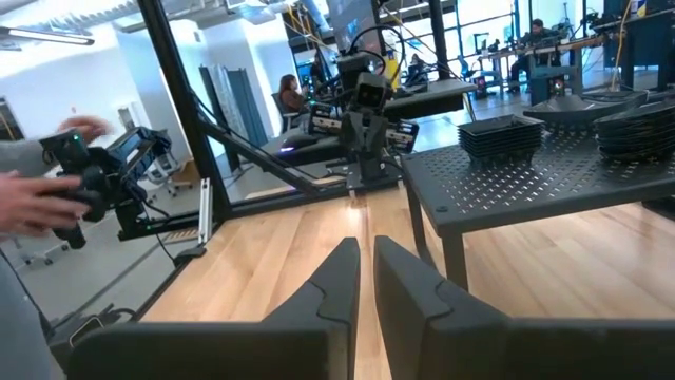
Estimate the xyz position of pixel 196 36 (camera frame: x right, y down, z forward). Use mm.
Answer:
(-1749, -1972, 4308)

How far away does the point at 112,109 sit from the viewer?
4.05m

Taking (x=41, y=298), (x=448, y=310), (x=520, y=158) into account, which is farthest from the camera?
(x=41, y=298)

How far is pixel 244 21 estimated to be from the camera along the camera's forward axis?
14.101 feet

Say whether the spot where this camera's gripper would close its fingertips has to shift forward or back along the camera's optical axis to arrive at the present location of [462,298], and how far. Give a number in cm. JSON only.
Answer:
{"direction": "back", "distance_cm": 4.2}

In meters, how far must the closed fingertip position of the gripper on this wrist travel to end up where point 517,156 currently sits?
0.27

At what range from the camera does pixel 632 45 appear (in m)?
3.33

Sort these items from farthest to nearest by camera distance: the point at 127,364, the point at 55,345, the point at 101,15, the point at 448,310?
the point at 101,15 > the point at 55,345 > the point at 448,310 > the point at 127,364

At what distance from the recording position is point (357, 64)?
0.59 metres

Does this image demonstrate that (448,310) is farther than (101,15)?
No

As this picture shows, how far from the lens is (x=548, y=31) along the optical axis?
391.9 centimetres

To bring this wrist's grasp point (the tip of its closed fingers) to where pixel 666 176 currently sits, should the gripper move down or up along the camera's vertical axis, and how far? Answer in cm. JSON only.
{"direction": "up", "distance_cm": 3.0}

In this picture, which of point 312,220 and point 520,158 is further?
point 312,220

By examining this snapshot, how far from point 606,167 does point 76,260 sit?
3.81 m

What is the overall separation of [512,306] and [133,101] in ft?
15.69

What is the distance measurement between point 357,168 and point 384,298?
2.509 ft

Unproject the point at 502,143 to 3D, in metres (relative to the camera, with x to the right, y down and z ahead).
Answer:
(0.155, -0.046, 0.317)

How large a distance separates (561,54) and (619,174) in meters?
4.69

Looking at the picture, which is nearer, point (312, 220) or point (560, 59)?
point (312, 220)

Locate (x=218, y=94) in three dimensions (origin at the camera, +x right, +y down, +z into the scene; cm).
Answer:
(-150.7, -127.1, 443.5)

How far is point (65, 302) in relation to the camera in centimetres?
230.8

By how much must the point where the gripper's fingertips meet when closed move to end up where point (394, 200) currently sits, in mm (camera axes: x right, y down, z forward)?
(108, -4, 573)

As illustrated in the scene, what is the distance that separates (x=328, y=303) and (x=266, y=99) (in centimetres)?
476.8

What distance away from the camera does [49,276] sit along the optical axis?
283.2 centimetres

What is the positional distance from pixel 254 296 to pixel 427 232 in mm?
266

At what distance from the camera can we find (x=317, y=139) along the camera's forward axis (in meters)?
1.15

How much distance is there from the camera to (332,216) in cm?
67.4
